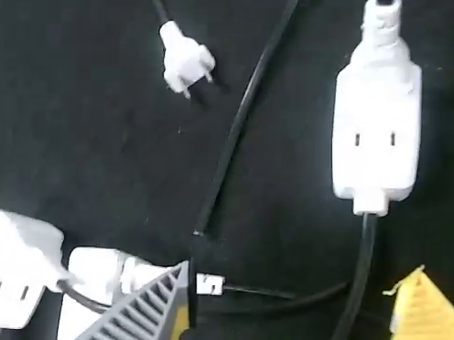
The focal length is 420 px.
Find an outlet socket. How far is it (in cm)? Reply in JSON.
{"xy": [376, 130], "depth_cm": 15.2}
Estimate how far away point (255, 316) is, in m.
0.167
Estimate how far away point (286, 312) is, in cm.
16.4
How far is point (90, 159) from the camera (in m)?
0.216
